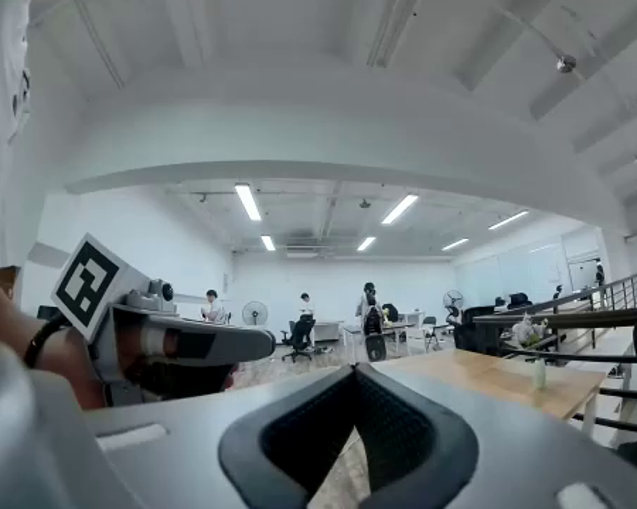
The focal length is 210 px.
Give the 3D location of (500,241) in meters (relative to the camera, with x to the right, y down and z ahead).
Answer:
(5.074, -0.431, 4.695)

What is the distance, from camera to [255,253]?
6295mm

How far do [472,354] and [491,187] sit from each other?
1.542 meters

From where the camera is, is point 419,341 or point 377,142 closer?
point 377,142

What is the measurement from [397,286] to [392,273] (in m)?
0.416

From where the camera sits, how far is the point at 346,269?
6.292m

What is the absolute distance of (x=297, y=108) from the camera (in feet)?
5.003

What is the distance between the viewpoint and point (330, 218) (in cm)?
530.4

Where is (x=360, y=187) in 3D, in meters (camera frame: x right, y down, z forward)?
(0.804, -1.352, 4.114)

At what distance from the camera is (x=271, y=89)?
1558 mm

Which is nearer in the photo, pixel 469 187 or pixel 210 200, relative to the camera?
pixel 469 187

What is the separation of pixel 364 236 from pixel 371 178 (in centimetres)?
471.6

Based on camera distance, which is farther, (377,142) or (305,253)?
(305,253)

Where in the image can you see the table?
(515, 379)

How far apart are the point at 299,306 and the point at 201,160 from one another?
516.2 centimetres

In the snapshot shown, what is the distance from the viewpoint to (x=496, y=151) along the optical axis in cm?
168.2

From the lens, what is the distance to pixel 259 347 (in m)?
0.164

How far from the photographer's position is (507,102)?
1.954 m
